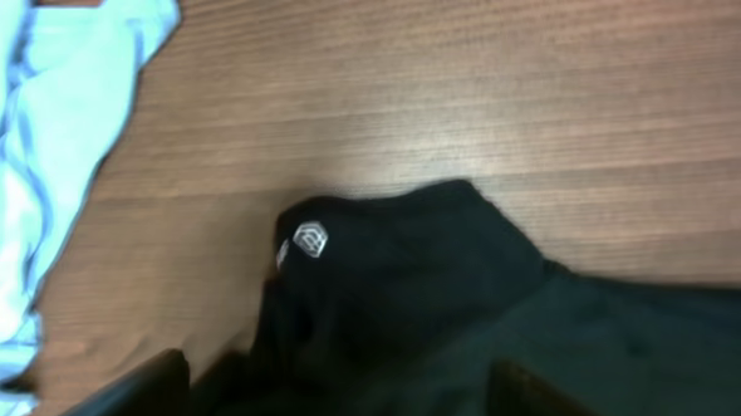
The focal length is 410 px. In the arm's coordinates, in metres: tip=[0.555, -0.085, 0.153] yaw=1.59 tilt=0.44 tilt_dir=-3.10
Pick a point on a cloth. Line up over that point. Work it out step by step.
Cloth: pixel (39, 64)
Spot straight below the gripper: (341, 282)
Error right in the picture ≈ -0.189 m
Error up in the picture ≈ 0.131 m
Picture right, in the arm's axes = (cos(yaw), sin(yaw)) = (cos(1.59), sin(1.59)) = (-0.019, 1.000)
Picture up, in the arm's axes = (-sin(yaw), cos(yaw)) = (-1.000, -0.019)
Move = error right × picture right + error up × picture up = -0.189 × (-0.019, 1.000) + 0.131 × (-1.000, -0.019) = (-0.127, -0.191) m
Goal = tip + move = (0.555, -0.085) + (-0.127, -0.191) = (0.428, -0.276) m
Length of the move = √((-0.127)² + (-0.191)²) = 0.229 m
Lined up to begin with (within 0.02 m)? 0.229 ≥ 0.02, so no
